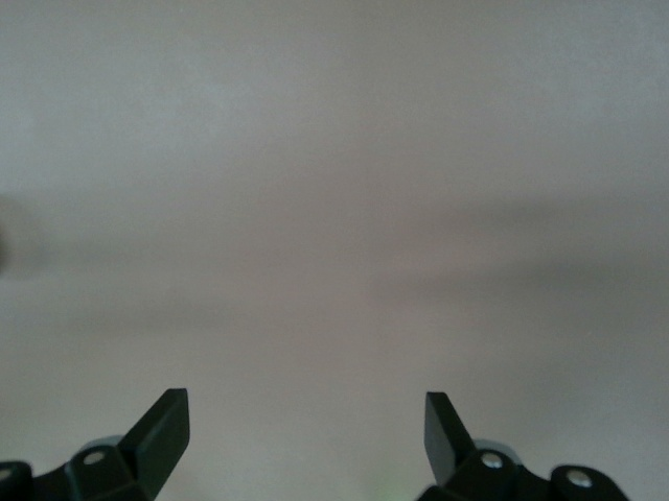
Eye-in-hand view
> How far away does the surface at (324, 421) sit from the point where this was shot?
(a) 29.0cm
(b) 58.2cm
(b)
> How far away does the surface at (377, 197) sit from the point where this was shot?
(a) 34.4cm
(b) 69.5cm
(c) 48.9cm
(c)
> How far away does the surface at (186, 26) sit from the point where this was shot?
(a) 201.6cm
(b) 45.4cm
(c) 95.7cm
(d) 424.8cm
(b)
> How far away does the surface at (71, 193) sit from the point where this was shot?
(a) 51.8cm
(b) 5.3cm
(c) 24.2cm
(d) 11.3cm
(a)
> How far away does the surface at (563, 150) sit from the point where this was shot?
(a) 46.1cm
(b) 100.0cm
(a)
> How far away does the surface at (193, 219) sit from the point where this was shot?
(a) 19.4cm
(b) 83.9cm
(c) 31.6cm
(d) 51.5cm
(d)
